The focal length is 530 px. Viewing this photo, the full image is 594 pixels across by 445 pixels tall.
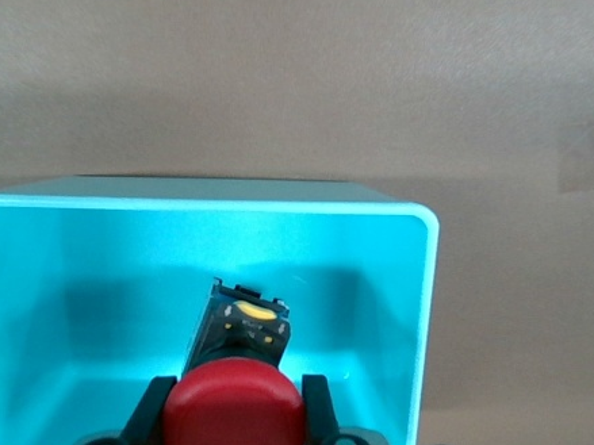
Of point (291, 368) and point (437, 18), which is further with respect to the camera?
point (291, 368)

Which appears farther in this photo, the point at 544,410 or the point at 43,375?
the point at 544,410

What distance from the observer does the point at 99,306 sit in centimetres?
22.3

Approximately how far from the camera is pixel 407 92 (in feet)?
0.690

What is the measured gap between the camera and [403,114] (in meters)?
0.213

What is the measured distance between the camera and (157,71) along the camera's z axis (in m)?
0.200

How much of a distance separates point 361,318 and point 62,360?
12.9cm

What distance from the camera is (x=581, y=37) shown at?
21.0cm

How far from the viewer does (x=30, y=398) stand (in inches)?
7.66

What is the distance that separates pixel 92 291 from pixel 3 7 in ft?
0.386

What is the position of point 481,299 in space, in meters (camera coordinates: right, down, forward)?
(0.081, 0.034, 0.237)

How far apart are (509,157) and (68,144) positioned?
7.10 inches

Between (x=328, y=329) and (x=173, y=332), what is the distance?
2.67 inches

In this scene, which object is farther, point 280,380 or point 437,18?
point 437,18

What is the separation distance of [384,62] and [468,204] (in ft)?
0.228

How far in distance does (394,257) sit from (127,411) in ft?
0.415

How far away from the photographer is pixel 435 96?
21.2 centimetres

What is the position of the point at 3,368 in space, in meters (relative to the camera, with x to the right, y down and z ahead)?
(-0.100, 0.050, 0.174)

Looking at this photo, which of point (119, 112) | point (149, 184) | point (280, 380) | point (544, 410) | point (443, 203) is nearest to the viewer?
point (280, 380)

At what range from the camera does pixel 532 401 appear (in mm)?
253

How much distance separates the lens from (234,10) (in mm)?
197

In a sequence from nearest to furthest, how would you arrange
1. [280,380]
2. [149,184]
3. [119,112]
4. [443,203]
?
[280,380] < [149,184] < [119,112] < [443,203]

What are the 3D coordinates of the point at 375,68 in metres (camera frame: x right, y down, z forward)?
(0.031, -0.061, 0.207)
